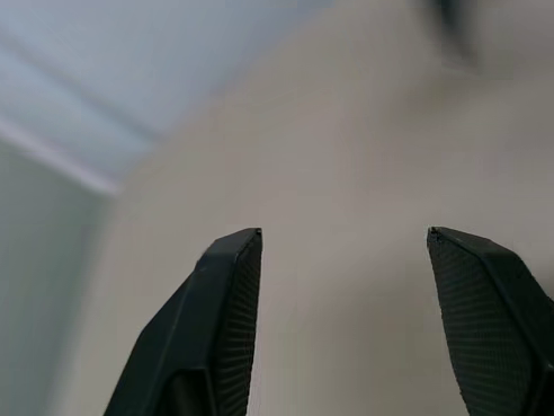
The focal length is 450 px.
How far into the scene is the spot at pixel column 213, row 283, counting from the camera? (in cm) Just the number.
7.1
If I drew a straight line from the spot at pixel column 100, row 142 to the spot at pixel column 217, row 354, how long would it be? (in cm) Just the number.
88.2
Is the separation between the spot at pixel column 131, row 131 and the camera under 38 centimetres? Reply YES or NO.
NO.
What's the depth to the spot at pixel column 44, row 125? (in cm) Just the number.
83.7
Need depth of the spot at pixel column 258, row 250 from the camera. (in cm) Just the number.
9.4
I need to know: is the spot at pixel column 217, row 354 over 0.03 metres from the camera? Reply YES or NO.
YES.
